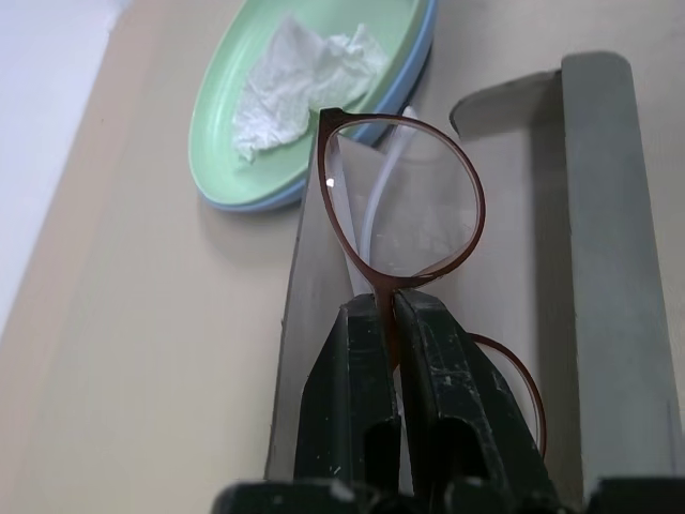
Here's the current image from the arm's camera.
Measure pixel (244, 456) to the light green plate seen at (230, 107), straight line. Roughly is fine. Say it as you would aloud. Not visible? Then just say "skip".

Twenty-two centimetres.

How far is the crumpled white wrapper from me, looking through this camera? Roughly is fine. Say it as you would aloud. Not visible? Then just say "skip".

Twenty-three centimetres.

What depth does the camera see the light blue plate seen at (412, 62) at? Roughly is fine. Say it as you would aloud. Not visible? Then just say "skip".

Eighteen centimetres.

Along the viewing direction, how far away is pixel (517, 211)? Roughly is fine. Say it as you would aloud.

Fourteen centimetres.

